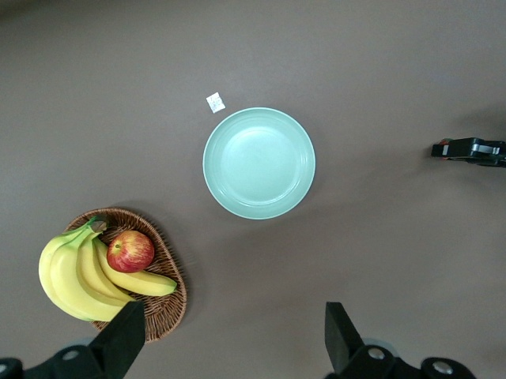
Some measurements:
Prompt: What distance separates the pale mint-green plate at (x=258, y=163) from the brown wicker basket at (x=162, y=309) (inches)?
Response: 13.6 inches

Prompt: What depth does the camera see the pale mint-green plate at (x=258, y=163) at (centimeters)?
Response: 55.7 centimeters

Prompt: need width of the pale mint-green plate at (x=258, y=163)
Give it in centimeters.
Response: 19.8 centimeters

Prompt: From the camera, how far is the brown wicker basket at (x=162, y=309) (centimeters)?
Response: 60.5 centimeters

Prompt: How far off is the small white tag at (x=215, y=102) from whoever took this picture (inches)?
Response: 21.3 inches

